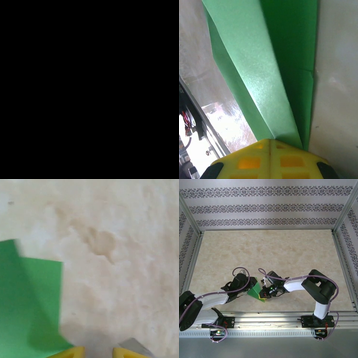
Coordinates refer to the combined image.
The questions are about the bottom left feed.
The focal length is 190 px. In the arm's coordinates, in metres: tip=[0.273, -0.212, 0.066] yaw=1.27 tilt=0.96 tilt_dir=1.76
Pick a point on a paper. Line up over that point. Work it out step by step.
Paper: pixel (5, 315)
Where the gripper would land: (36, 335)
Offset right in the image ~ -0.021 m
Offset up in the image ~ 0.017 m
Image right, in the arm's axes = (cos(yaw), sin(yaw)) = (cos(1.27), sin(1.27)) = (0.296, 0.955)
Image up, in the arm's axes = (-sin(yaw), cos(yaw)) = (-0.955, 0.296)
Move = offset right * image right + offset up * image up = -0.021 * (0.296, 0.955) + 0.017 * (-0.955, 0.296) = (-0.022, -0.015) m
Goal = tip + move = (0.273, -0.212) + (-0.022, -0.015) = (0.251, -0.227) m
Distance to move = sqrt((-0.022)**2 + (-0.015)**2) = 0.027 m
Lined up before the move (within 0.02 m)? 0.027 >= 0.02, so no
